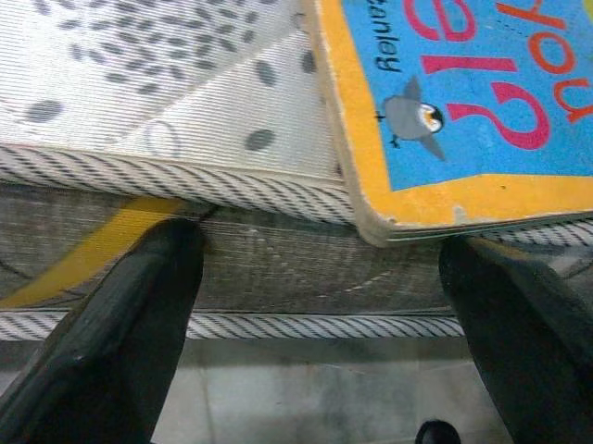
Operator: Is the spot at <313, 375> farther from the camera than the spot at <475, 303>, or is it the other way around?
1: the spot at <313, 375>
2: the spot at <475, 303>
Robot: 1
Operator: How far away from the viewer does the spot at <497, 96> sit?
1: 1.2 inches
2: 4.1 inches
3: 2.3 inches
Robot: 2
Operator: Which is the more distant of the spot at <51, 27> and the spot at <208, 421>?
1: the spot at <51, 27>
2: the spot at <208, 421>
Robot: 2
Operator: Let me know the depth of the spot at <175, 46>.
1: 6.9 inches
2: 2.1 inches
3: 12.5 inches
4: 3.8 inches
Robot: 4
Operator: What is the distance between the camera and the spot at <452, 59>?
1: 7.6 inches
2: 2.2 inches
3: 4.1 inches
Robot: 3
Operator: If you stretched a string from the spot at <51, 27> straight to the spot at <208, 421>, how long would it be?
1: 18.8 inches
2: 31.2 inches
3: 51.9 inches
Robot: 1
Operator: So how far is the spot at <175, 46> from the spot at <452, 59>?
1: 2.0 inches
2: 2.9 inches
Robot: 2
